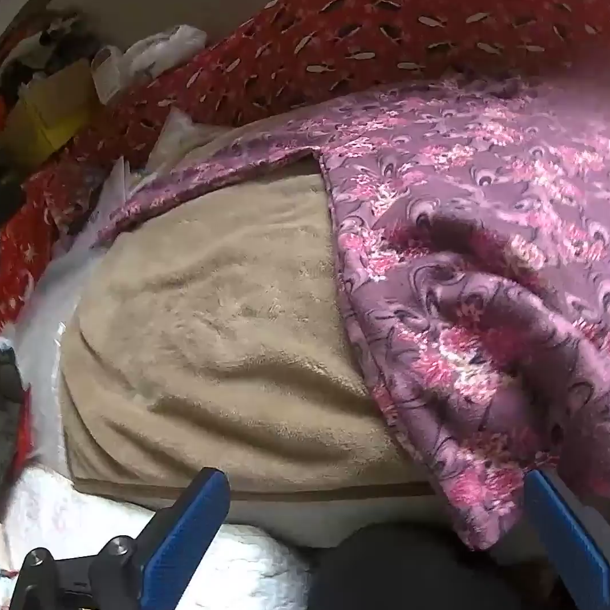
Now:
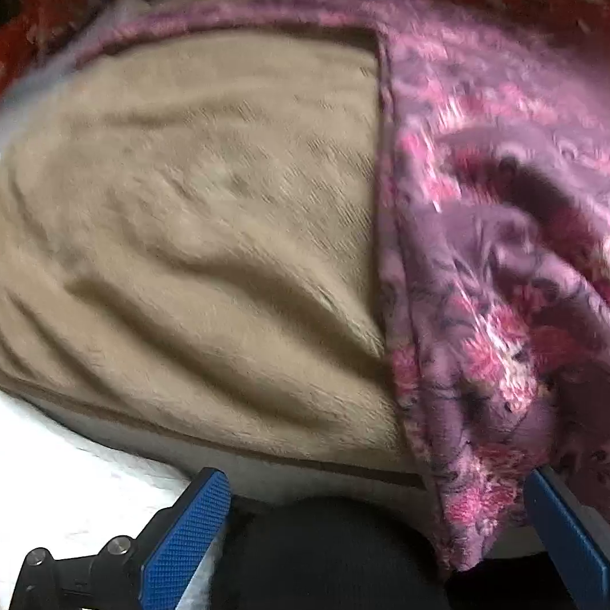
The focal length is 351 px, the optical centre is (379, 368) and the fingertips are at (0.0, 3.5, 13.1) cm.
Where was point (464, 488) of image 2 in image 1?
[456, 474]
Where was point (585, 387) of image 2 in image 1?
[537, 362]
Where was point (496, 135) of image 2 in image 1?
[410, 201]
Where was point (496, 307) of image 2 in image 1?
[445, 331]
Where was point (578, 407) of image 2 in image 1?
[544, 382]
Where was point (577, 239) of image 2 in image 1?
[494, 250]
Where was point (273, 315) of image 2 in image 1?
[292, 391]
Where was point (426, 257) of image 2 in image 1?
[370, 317]
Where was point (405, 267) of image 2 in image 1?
[361, 328]
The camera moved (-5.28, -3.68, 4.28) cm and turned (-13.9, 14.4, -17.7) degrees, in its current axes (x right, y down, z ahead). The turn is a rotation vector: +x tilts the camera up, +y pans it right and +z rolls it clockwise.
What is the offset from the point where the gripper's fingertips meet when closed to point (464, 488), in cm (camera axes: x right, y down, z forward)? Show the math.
In image 1: (456, 474)
Lens distortion: small
With the camera's turn undone = (456, 474) rotated by (13.9, -14.4, 17.7) degrees = (345, 390)
Disparity in x = 345 − 464 = -119 px
Pixels from centre = 345 − 379 = -34 px
Depth = (focal length × move right − pixels from centre × move ahead) ÷ disparity = (351 × (-5.28) − (-34) × 4.28) ÷ (-119) = (-1853.28 − (-145.52)) ÷ (-119) = -1707.76 ÷ (-119) = 14.4 cm
Right of the camera ≈ 3.7 cm
Down from the camera ≈ 5.2 cm
Offset = (right, down, depth) − fingertips = (3.7, 5.2, 14.4) − (0.0, 3.5, 13.1) = (3.7, 1.7, 1.3) cm
Is that point where the fingertips would close? no
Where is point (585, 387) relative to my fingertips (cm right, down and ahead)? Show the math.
In image 1: (537, 362)
Lens distortion: too large to triangulate
Depth ≈ 13.8 cm
Right of the camera ≈ 9.3 cm
Down from the camera ≈ 0.9 cm
Offset = (right, down, depth) − fingertips = (9.3, 0.9, 13.8) − (0.0, 3.5, 13.1) = (9.3, -2.6, 0.7) cm
Is that point where the fingertips would close? no
